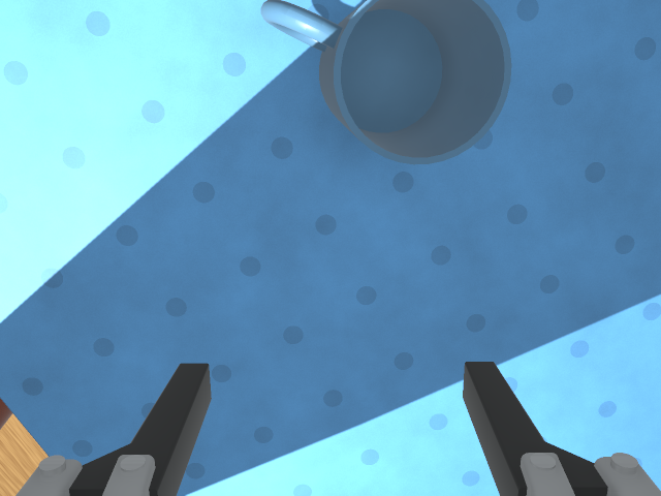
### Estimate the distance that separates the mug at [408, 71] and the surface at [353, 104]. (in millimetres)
Roughly 37 mm.

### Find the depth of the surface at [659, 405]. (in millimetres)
Roughly 438 mm.

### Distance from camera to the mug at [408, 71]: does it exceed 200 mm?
Yes.

